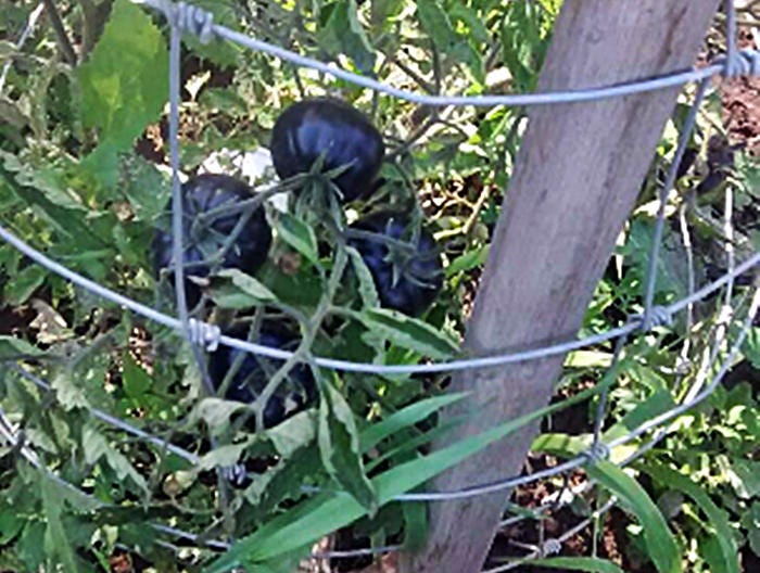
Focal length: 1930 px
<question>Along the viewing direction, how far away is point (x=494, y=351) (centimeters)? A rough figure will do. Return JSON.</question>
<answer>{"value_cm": 102}</answer>
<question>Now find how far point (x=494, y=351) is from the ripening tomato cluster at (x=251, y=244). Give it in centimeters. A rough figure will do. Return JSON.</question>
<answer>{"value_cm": 14}</answer>
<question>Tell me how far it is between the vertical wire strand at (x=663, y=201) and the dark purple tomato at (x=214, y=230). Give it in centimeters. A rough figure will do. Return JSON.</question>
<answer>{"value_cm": 23}</answer>
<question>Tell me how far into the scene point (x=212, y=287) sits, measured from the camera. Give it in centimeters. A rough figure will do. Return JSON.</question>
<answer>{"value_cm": 96}</answer>
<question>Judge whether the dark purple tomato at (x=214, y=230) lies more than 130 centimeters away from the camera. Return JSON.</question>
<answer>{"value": false}</answer>
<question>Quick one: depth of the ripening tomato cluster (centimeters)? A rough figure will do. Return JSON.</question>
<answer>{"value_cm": 99}</answer>
